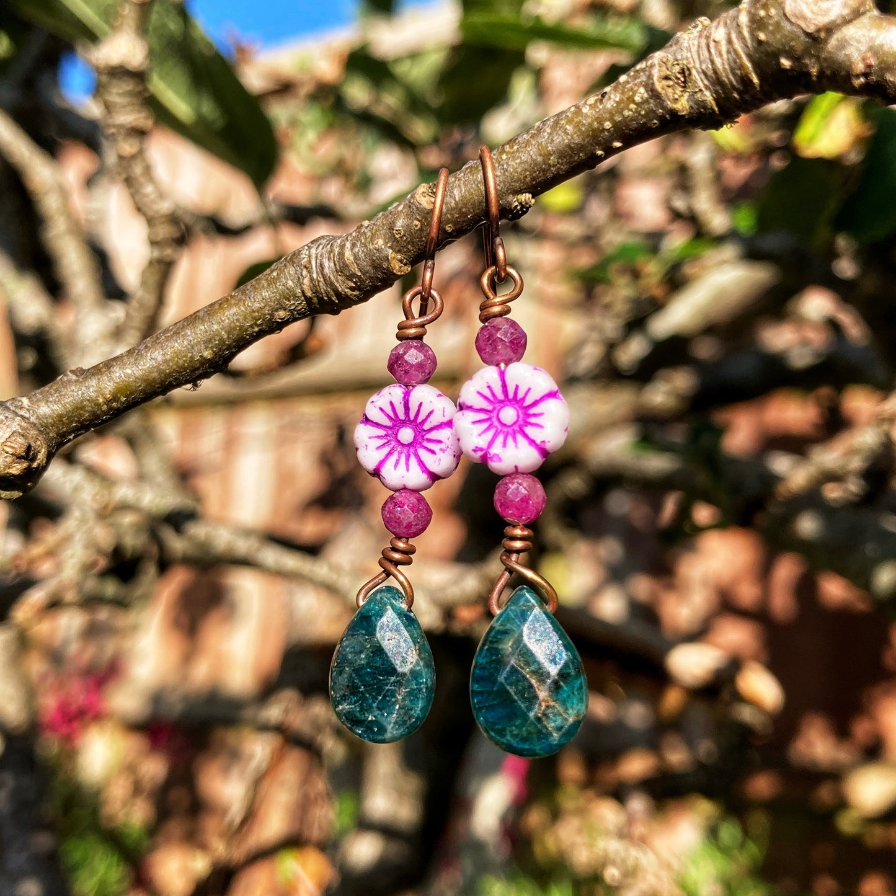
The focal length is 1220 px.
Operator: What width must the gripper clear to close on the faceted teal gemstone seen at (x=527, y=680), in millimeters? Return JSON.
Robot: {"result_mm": 9}
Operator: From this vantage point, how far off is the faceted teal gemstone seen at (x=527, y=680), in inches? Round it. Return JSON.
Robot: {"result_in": 4}
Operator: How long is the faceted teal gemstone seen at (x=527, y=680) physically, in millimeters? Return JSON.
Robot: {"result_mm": 13}
